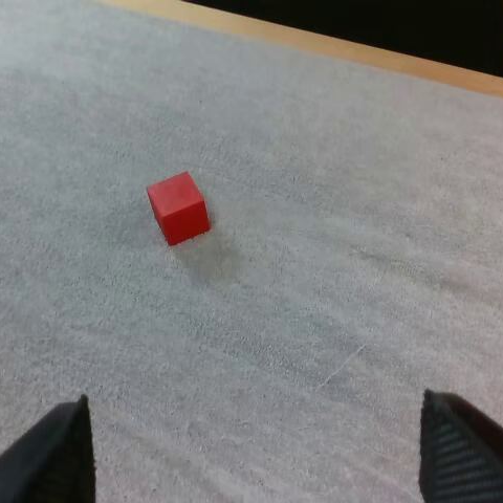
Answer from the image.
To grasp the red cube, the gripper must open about 4 centimeters.
